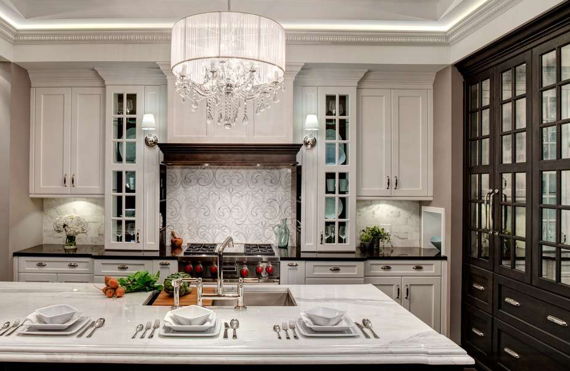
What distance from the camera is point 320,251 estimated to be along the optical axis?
394 cm

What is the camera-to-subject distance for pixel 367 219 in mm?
4376

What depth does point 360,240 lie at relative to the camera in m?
4.29

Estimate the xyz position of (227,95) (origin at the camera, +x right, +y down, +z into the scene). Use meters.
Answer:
(-0.32, -0.50, 2.43)

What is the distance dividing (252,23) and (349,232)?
225 cm

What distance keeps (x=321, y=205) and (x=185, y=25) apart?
214cm

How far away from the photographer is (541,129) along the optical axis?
2.80 m

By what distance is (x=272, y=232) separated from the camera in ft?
14.1

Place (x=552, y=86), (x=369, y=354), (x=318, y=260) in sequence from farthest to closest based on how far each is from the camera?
(x=318, y=260)
(x=552, y=86)
(x=369, y=354)

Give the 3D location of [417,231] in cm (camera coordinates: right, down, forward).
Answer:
(136, 47, 438)

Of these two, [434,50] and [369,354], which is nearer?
[369,354]

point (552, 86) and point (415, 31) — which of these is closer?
point (552, 86)

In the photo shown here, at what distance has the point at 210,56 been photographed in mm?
2220

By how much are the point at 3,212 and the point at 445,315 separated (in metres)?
4.03

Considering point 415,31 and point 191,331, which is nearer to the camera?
point 191,331

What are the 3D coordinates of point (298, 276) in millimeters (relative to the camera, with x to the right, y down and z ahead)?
(118, 784, 3698)

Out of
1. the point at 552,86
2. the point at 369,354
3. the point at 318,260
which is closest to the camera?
the point at 369,354

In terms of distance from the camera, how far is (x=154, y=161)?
397cm

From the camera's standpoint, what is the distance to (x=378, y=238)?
4.10 meters

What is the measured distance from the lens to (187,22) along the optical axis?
2.29 m

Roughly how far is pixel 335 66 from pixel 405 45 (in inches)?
25.3

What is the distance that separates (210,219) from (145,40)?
1741mm

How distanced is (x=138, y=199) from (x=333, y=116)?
195cm
